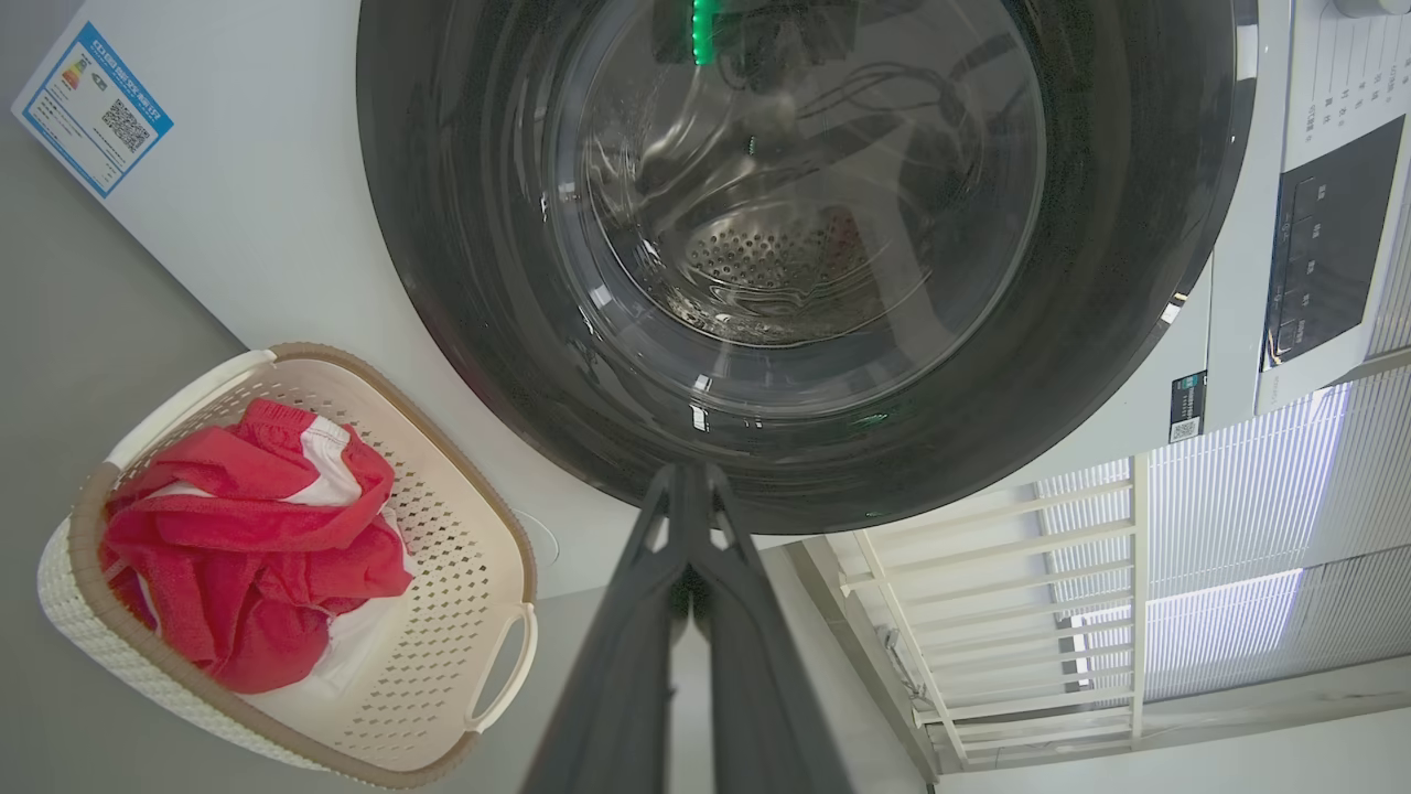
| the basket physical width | 11.7in |
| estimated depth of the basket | 15.4in |
